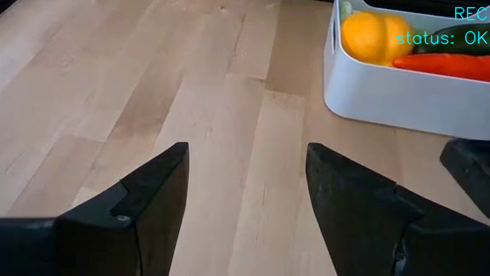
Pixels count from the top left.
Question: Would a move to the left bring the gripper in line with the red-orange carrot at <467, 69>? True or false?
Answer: False

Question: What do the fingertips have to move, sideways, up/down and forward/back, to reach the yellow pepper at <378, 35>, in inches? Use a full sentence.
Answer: To touch the yellow pepper at <378, 35>, the robot must shift its gripper 5.2 inches to the right, 0.5 inches up and 7.5 inches forward.

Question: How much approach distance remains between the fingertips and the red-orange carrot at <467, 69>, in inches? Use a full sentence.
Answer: The forward distance from the fingertips along the gripper's axis to the red-orange carrot at <467, 69> is 6.5 inches.

